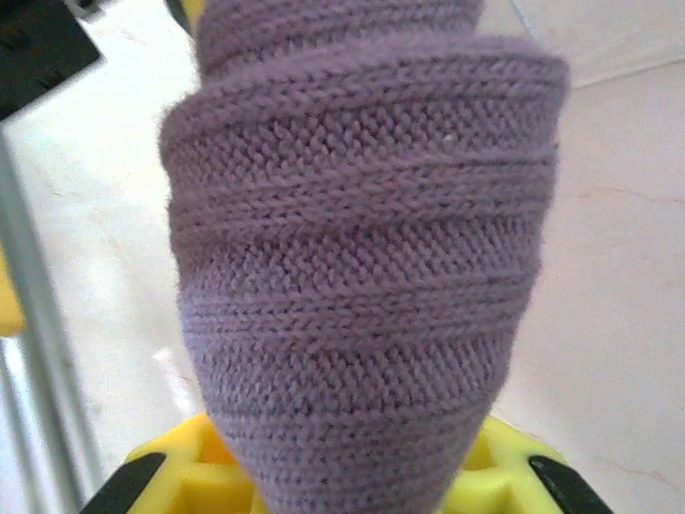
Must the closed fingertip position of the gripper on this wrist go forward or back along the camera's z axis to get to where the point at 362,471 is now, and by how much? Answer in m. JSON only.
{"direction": "back", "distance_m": 0.044}

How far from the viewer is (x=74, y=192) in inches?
13.49

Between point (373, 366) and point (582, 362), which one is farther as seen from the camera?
point (582, 362)

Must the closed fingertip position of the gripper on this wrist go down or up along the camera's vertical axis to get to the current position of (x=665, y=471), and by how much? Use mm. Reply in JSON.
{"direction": "down", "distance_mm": 76}

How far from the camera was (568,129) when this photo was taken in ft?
0.962

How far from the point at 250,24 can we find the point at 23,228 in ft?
1.223

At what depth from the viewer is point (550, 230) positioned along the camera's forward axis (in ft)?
0.882

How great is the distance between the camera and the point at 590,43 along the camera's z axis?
27.3cm

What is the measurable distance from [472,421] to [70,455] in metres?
0.294

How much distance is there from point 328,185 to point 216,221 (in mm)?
15

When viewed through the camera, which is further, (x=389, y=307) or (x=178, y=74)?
(x=178, y=74)

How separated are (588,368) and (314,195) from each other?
0.807 ft

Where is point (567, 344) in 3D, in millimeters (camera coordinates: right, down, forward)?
(132, 51, 242)

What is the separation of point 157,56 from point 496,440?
0.435 metres

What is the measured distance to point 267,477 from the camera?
5.3cm

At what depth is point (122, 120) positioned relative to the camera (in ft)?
1.197

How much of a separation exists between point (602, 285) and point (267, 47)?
0.265 metres

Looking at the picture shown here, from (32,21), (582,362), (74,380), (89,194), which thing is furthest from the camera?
(89,194)

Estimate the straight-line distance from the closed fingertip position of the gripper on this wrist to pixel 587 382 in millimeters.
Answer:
198

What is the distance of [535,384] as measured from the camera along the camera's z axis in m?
0.237

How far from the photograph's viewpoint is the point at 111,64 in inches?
15.56

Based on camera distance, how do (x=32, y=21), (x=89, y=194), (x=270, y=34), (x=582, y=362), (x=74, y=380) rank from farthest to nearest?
(x=89, y=194) > (x=74, y=380) > (x=582, y=362) > (x=32, y=21) > (x=270, y=34)

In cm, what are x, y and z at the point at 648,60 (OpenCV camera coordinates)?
(21.7, -13.9, 29.4)

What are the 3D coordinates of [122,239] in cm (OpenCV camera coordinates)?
(-16.6, -1.3, 31.8)

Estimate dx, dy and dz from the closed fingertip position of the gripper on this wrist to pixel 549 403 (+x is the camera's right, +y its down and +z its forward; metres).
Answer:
(0.115, 0.048, 0.138)

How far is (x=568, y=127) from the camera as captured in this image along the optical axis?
294 mm

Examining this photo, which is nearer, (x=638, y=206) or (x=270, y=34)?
(x=270, y=34)
